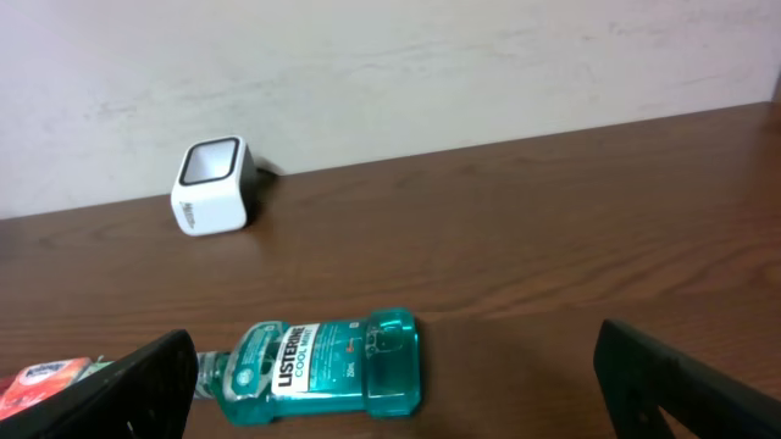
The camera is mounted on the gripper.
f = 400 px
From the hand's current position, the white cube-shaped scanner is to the left.
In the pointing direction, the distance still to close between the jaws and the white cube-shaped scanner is 36.9 centimetres.
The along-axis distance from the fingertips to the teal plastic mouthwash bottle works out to 11.7 centimetres.
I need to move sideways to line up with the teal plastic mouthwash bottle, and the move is 3.5 centimetres to the left.
